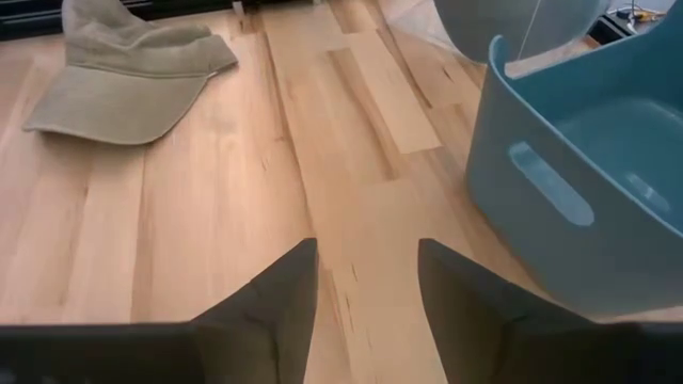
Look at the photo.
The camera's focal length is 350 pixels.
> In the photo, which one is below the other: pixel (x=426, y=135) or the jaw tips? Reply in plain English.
The jaw tips appear below pixel (x=426, y=135) in the photo.
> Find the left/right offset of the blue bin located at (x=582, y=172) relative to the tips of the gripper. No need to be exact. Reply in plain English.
Best guess: 106 millimeters to the right.
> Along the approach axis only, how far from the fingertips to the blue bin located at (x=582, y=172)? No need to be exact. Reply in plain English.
63 millimeters or so.
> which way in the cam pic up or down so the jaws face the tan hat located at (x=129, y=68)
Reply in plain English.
Up in the wrist-cam view.
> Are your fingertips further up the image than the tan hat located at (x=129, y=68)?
No.
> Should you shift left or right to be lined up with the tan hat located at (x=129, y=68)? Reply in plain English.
Left.
